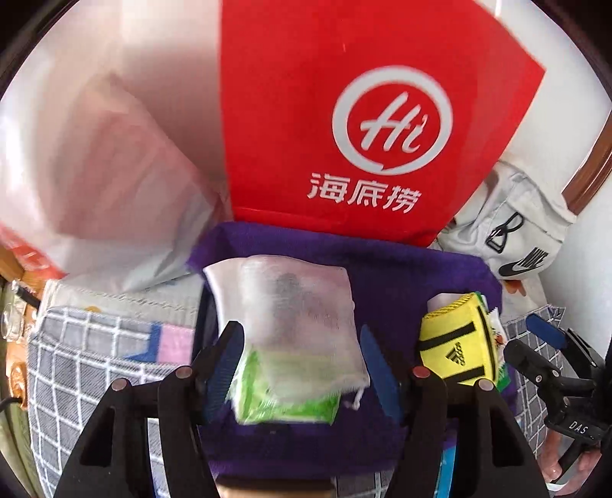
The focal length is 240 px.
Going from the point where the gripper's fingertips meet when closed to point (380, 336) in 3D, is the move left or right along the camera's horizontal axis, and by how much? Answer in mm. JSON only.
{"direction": "right", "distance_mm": 35}

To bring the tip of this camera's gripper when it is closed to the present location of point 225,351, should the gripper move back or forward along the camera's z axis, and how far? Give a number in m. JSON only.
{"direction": "back", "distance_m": 0.041}

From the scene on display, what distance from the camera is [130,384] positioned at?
6.2cm

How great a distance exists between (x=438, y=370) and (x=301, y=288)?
0.518ft

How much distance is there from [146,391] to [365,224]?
210 mm

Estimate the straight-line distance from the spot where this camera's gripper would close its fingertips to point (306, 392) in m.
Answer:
0.046

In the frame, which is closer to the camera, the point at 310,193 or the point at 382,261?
the point at 310,193

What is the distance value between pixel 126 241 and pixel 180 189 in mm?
60

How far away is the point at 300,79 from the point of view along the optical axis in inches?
4.01

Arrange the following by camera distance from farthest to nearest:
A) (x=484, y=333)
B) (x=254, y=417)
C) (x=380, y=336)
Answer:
(x=484, y=333) > (x=254, y=417) > (x=380, y=336)

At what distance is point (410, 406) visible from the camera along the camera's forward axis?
6.1 cm

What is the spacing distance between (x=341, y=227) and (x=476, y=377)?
0.652 ft

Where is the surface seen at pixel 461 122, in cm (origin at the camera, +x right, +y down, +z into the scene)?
(11.1, -10.0, 11.3)

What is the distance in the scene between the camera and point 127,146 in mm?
101

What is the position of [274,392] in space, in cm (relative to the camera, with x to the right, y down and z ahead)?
(-1.7, 7.8, 13.1)

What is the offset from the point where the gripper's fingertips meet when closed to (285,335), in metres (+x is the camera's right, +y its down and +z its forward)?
(-0.011, 0.011, 0.022)

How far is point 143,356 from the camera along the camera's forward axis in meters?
0.167

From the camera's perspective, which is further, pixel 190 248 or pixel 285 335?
pixel 190 248

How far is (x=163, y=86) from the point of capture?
0.158 meters

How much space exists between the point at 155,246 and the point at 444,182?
0.801 feet

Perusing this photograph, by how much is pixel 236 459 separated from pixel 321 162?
0.744 feet

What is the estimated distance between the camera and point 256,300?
0.163 m

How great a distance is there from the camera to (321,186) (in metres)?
0.176

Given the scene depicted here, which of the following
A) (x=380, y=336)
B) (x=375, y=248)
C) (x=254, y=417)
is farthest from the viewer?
(x=375, y=248)

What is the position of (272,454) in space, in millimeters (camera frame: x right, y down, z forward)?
(-24, 147, 139)

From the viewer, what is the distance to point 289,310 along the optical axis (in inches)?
6.54

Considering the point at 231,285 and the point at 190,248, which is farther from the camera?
the point at 190,248
